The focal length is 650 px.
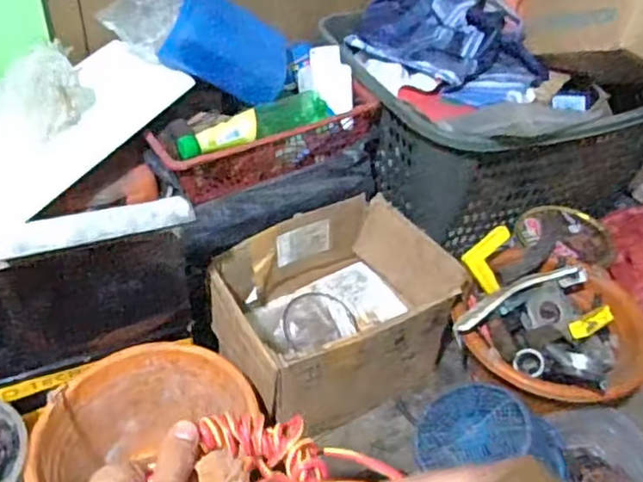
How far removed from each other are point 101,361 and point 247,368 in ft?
0.602

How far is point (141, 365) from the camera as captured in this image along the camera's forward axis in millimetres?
830

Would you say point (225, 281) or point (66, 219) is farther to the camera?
point (225, 281)

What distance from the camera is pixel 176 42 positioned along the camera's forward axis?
2.880 feet

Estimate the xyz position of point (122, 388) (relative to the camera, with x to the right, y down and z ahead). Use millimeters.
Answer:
(-255, 189, 828)

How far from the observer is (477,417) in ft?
2.660

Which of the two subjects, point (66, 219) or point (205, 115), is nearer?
point (66, 219)

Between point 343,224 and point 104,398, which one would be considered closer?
point 104,398

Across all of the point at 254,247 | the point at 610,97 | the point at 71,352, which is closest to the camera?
the point at 71,352

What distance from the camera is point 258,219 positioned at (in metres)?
0.952

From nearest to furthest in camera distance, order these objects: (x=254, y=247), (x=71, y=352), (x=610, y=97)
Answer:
1. (x=71, y=352)
2. (x=254, y=247)
3. (x=610, y=97)

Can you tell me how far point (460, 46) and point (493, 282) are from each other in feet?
1.343

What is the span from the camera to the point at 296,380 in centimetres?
78.0

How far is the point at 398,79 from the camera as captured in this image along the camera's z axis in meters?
1.037

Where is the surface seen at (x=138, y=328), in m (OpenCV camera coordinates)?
(-0.228, 0.109, 0.804)

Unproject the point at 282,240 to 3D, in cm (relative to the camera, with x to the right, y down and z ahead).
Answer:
(-5.6, -0.1, 94.2)

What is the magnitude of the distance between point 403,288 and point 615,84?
46.2cm

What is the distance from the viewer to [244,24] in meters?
0.941

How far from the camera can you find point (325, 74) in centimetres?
98.7

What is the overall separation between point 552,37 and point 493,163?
9.65 inches

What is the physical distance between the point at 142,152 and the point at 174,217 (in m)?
0.249

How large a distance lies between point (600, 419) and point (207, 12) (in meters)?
0.780

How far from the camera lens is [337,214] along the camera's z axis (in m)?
0.971
